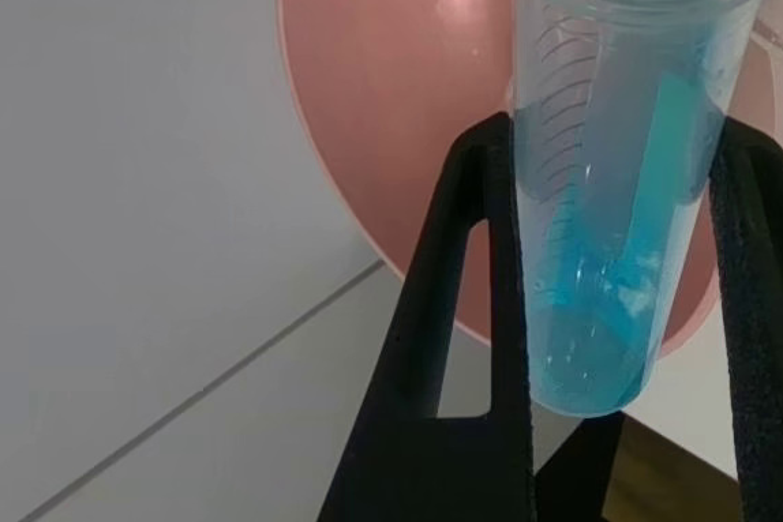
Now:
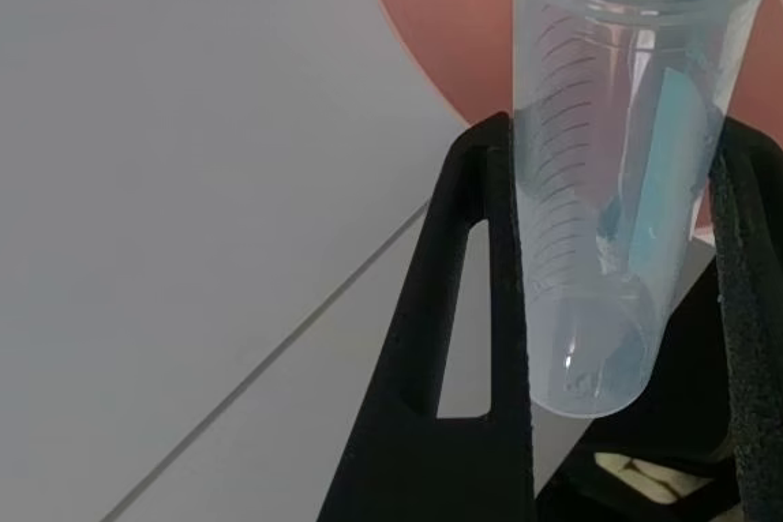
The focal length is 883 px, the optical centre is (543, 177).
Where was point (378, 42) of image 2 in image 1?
[280, 139]
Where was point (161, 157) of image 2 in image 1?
[18, 224]
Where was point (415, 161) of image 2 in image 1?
[298, 269]
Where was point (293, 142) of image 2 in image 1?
[171, 229]
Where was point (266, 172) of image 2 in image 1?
[134, 257]
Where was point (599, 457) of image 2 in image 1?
out of view
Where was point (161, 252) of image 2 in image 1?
out of view
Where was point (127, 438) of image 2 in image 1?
out of view
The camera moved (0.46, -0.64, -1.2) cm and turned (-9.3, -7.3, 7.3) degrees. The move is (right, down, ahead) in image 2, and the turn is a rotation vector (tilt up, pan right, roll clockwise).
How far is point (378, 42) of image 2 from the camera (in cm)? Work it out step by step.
Match in image 1: (280, 139)
Lens distortion: small
Without the rotation = (280, 139) rotated by (9.3, 7.3, -7.3) degrees = (383, 23)
Shift in y = 23 − 42 = -19 px
Pixels from centre = 23 − 177 = -154 px
Depth = (focal length × move down − pixels from centre × move ahead) ÷ shift = (883 × (-0.64) − (-154) × (-1.2)) ÷ (-19) = (-565.12 − 184.8) ÷ (-19) = -749.92 ÷ (-19) = 39.5 cm
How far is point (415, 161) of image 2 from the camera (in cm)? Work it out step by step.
Match in image 1: (298, 269)
Lens distortion: small
Without the rotation = (298, 269) rotated by (9.3, 7.3, -7.3) degrees = (421, 147)
Shift in y = 147 − 161 = -14 px
Pixels from centre = 147 − 177 = -30 px
Depth = (focal length × move down − pixels from centre × move ahead) ÷ shift = (883 × (-0.64) − (-30) × (-1.2)) ÷ (-14) = (-565.12 − 36) ÷ (-14) = -601.12 ÷ (-14) = 42.9 cm
